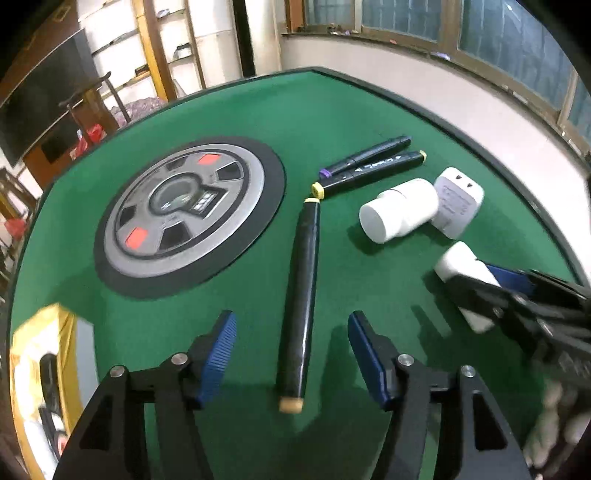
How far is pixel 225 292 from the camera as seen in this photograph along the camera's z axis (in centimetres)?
14.3

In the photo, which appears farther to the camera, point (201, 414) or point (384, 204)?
point (384, 204)

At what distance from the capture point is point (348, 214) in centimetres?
17.3

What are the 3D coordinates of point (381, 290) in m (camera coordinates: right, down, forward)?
(0.058, 0.024, 0.137)

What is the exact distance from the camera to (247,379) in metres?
0.113

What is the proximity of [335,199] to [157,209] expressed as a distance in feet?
0.548

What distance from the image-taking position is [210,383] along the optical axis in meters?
0.071

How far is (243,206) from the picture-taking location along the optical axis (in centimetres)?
18.1

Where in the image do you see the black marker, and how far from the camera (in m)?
(299, 299), 0.128 m

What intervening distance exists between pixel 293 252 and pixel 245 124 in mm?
228

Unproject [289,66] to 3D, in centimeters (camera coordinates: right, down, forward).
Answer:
(-1.4, -156.0, 140.5)

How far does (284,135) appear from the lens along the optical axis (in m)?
0.247

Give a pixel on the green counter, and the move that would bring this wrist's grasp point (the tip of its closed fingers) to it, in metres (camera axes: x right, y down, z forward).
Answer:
(332, 111), offset (0.062, -0.248, 0.156)

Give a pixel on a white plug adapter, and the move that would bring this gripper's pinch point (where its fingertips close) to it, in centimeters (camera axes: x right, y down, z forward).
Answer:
[458,203], offset (12.3, -7.2, 0.0)

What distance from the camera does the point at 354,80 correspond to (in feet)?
1.275

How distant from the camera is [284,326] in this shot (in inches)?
5.02

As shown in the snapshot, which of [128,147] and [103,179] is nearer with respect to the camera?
[103,179]

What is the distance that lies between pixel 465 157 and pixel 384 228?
0.230 m

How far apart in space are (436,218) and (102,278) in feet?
0.962

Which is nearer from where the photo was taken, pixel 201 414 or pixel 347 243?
pixel 201 414
